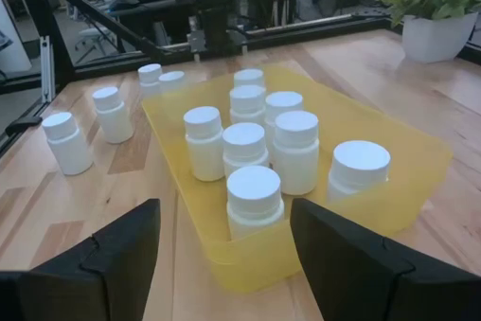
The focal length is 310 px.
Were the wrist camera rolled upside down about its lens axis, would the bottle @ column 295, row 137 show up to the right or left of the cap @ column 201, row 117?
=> left
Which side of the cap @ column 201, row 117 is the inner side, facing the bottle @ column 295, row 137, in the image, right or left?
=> right
